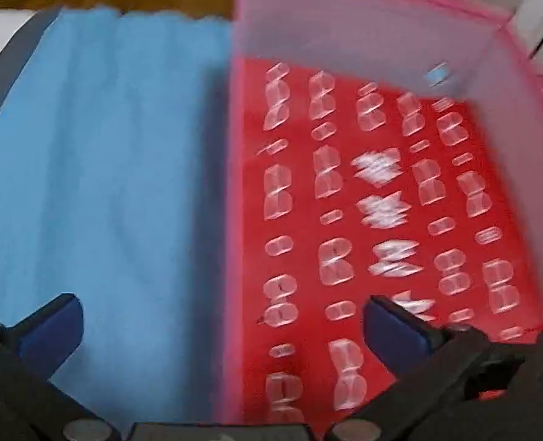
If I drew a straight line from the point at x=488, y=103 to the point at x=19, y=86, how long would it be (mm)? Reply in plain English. Around 367 millimeters, point to point.
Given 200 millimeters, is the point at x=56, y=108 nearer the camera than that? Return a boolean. false
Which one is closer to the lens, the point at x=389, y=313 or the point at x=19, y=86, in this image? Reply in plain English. the point at x=389, y=313
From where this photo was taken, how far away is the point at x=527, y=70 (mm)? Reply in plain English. Somewhere near 273 millimeters.
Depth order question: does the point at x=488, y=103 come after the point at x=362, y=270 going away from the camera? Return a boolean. true
